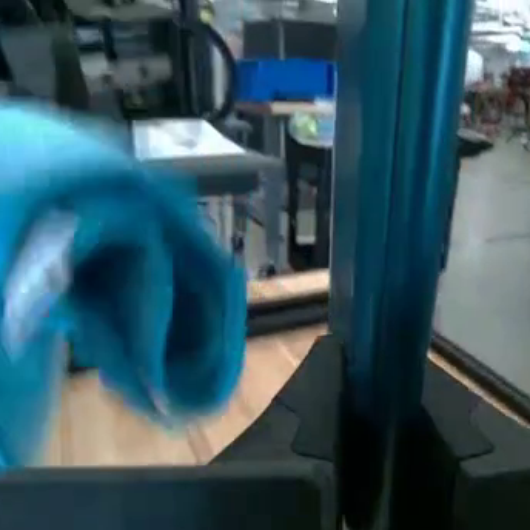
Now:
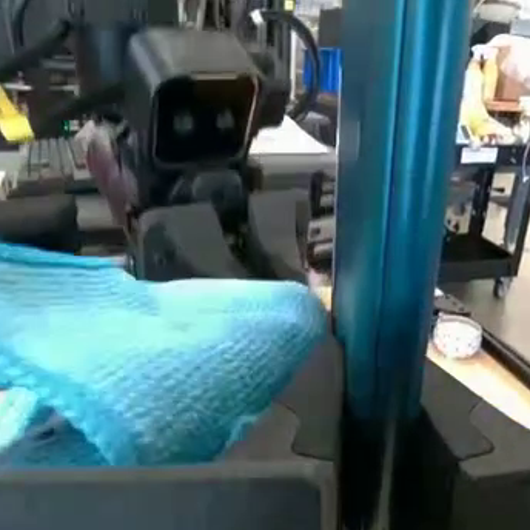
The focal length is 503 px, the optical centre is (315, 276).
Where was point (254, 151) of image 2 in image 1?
[172, 152]
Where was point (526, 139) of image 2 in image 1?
hidden
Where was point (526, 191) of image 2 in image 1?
[448, 188]
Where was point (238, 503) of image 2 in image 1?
on the gripper
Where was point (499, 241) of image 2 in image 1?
hidden
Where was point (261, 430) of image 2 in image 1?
on the gripper
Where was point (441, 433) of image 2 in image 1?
on the gripper
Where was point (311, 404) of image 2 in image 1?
on the gripper
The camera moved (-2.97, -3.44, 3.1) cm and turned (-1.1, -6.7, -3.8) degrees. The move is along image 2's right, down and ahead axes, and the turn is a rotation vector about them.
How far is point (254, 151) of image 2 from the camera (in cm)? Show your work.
Same point in image 1: (172, 152)
Lens distortion: small
With the camera's turn undone = (172, 152) rotated by (1.1, 6.7, 3.8) degrees = (242, 138)
Parallax in y = 138 − 151 = -13 px
Pixels from centre = 138 − 276 = -138 px
Depth = (focal length × move down − pixels from centre × move ahead) / parallax = (503 × (-3.44) − (-138) × 3.1) / (-13) = (-1730.32 − (-427.8)) / (-13) = -1302.52 / (-13) = 100.2 cm
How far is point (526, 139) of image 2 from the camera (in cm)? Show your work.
Same point in image 1: hidden, so can't triangulate
Estimated depth ≈ 302.0 cm
